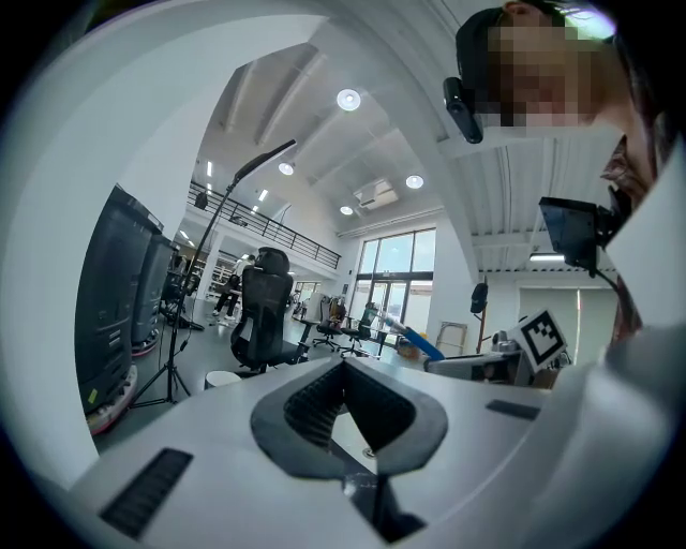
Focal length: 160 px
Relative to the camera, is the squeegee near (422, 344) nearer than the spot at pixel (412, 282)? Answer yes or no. yes
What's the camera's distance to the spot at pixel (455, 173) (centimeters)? approx. 145.8cm
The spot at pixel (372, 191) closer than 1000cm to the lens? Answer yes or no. yes
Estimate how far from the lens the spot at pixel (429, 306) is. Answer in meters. approx. 4.833m
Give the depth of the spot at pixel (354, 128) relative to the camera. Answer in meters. approx. 3.778m
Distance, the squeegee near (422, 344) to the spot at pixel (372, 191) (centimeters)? approx. 597.4cm
